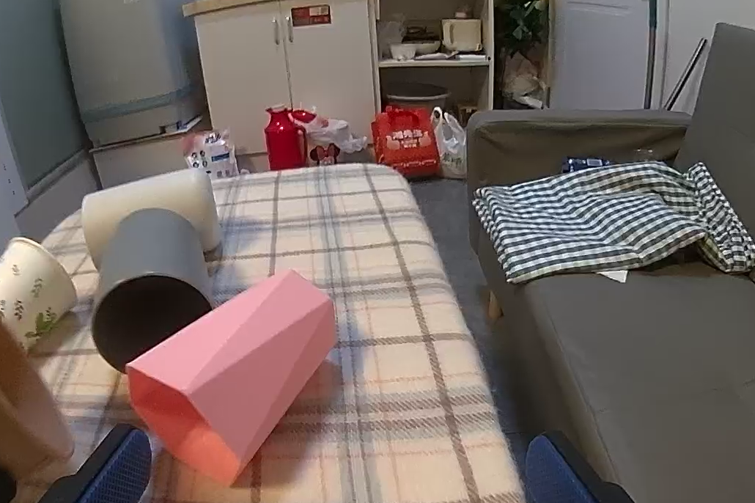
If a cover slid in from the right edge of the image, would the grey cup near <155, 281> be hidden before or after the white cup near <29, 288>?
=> before
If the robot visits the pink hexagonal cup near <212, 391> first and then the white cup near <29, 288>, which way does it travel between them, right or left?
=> left
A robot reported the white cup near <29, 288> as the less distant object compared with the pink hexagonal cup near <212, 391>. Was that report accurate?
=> no
